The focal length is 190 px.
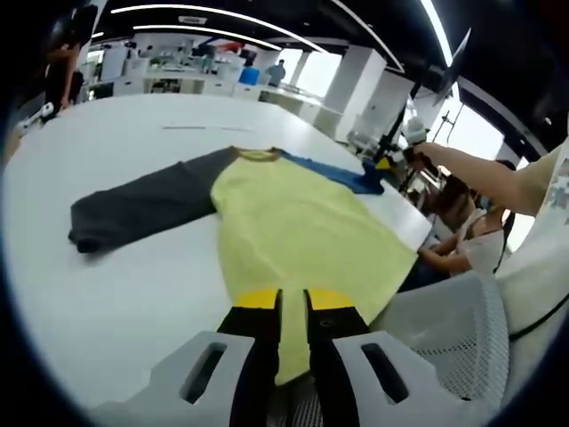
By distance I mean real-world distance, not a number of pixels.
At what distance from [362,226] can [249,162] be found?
0.271 metres

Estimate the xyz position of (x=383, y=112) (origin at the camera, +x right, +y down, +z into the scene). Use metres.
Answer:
(2.313, -2.465, 3.903)

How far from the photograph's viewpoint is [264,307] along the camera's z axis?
0.087 m

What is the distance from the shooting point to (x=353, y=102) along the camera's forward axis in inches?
140.02

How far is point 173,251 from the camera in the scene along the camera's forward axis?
0.182 meters

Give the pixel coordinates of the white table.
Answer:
(107, 294)

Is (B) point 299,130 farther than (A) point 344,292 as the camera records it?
Yes

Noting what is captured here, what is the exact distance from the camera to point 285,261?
0.762 ft

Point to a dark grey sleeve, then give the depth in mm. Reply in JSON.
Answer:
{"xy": [142, 209], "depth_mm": 196}

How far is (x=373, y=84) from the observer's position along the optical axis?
340.9cm

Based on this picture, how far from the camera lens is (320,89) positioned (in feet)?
14.874

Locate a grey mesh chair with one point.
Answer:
[454, 329]

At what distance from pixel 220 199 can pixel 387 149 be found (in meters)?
0.850

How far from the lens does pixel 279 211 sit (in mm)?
304

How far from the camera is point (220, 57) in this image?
3966 millimetres

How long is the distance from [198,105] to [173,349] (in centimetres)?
83.4

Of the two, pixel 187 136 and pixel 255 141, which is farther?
pixel 255 141

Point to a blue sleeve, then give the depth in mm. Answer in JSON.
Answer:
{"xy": [333, 173], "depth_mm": 508}

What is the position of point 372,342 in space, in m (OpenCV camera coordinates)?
(0.031, 0.052, 0.055)

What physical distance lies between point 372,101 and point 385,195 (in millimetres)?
4816

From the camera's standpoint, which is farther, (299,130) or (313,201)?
(299,130)
